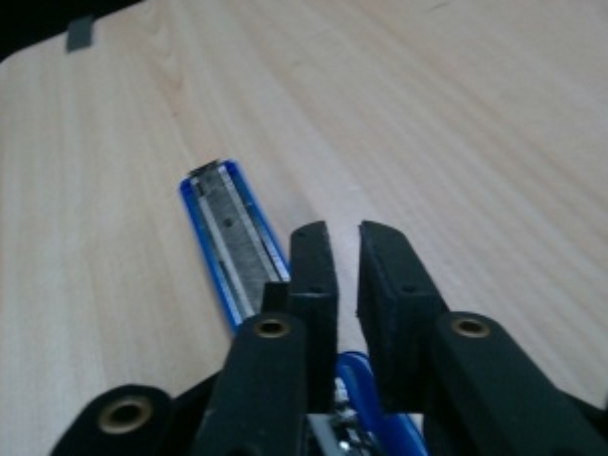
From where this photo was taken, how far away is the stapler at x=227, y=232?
Roughly 6in.
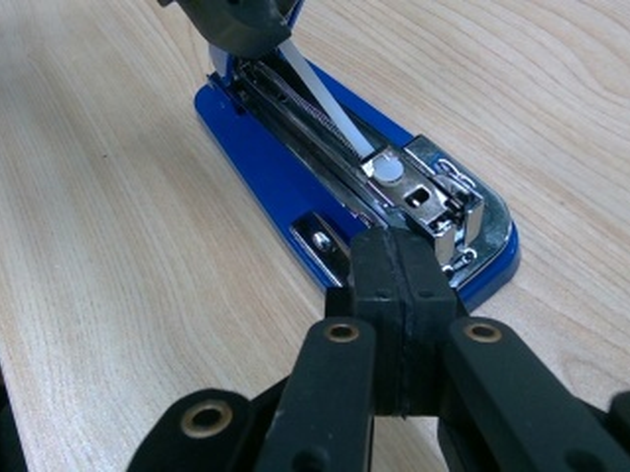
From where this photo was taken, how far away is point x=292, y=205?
Roughly 5in.
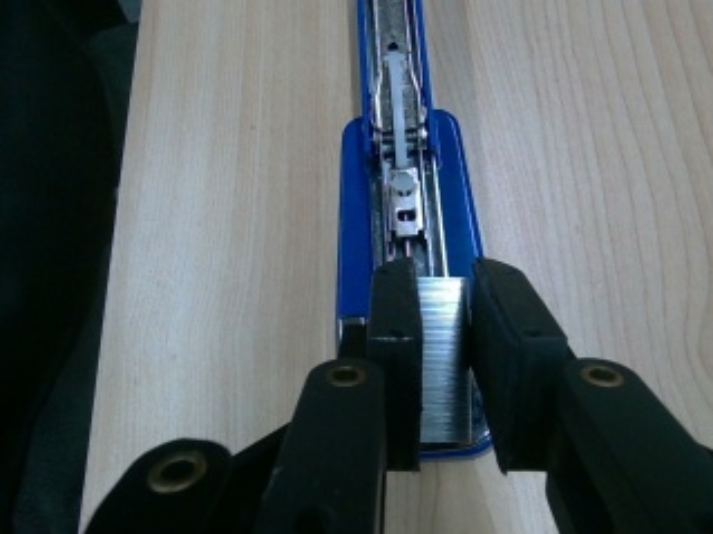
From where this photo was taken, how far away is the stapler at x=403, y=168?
Roughly 7in.
